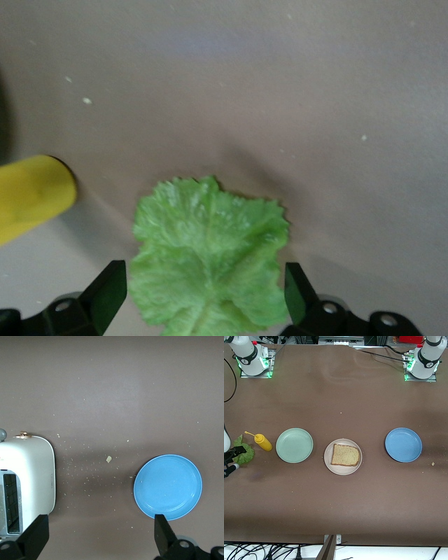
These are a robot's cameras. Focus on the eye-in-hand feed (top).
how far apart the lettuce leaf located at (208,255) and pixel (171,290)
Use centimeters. About 3.9cm.
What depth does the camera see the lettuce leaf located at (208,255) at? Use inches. About 6.9in.
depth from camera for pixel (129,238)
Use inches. About 8.2in.
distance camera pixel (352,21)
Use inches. About 4.8in.
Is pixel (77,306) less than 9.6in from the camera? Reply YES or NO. YES.
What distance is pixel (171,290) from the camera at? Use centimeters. About 18.5cm.
